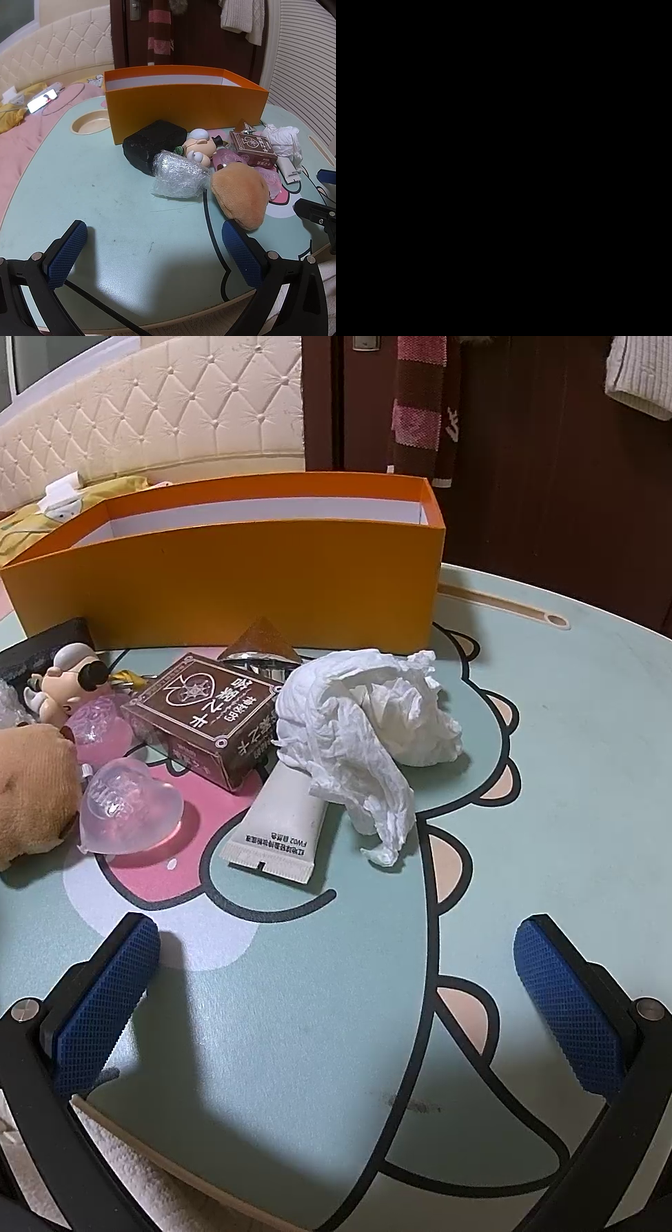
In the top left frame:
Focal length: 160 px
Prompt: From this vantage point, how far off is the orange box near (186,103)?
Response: 7 inches or so.

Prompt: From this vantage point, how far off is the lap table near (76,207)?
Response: 5 inches or so.

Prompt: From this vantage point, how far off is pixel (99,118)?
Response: 10 inches or so.

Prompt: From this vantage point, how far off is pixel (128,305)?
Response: 3 inches or so.

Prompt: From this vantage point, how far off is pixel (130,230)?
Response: 4 inches or so.

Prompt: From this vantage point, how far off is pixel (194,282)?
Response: 3 inches or so.

